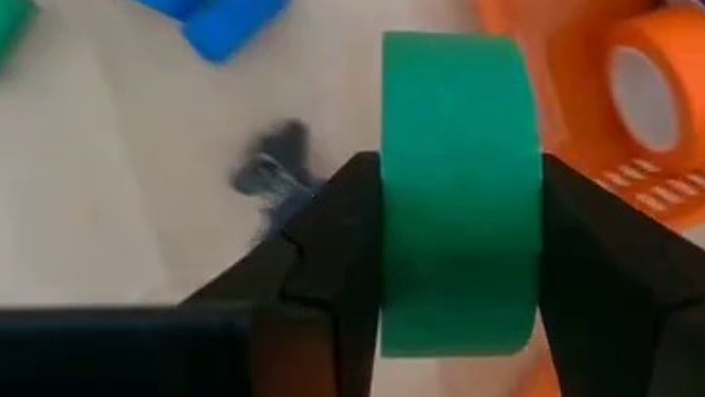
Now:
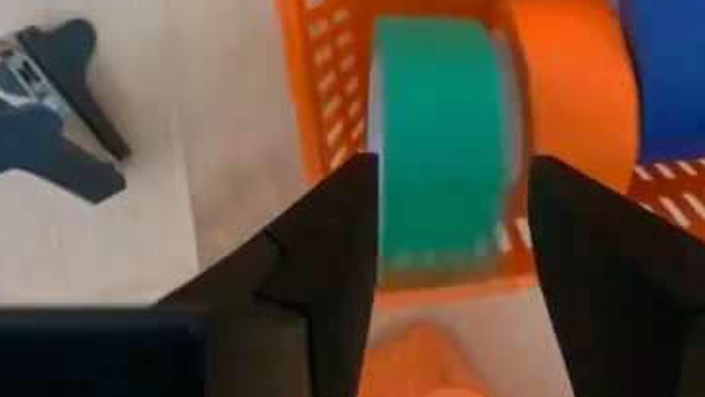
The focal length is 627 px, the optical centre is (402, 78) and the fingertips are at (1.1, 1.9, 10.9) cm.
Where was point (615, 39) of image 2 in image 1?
out of view
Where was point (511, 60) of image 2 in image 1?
[654, 63]
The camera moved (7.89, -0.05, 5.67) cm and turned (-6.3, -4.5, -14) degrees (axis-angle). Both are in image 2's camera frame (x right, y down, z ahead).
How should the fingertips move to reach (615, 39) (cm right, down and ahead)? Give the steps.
Same point in image 1: out of view, so can't triangulate
Estimated depth: about 14.7 cm
Right of the camera = (x - centre x) * depth / focal length = (615 - 402) * 14.7 / 627 = 5.0 cm
Down from the camera = (y - centre y) * depth / focal length = (39 - 78) * 14.7 / 627 = -0.9 cm
Offset = (right, down, depth) - fingertips = (5.0, -0.9, 14.7) - (1.1, 1.9, 10.9) = (3.9, -2.8, 3.8) cm
Would closing now pinch that exact spot? no
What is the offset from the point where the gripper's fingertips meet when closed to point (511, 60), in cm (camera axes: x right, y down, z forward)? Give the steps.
Same point in image 1: (654, 63)
Lens distortion: small
Without the rotation = (654, 63) rotated by (6.3, 4.5, 14) degrees = (718, 63)
Shift in x = 718 - 511 = 207 px
Pixels from centre = 718 - 402 = 316 px
Depth = (focal length * move right - pixels from centre * move ahead) / shift = (627 * 7.89 - 316 * 5.67) / 207 = (4947.03 - 1791.72) / 207 = 3155.31 / 207 = 15.2 cm
Right of the camera = (x - centre x) * depth / focal length = (511 - 402) * 15.2 / 627 = 2.6 cm
Down from the camera = (y - centre y) * depth / focal length = (60 - 78) * 15.2 / 627 = -0.4 cm
Offset = (right, down, depth) - fingertips = (2.6, -0.4, 15.2) - (1.1, 1.9, 10.9) = (1.5, -2.3, 4.3) cm
Would closing now pinch that exact spot? no
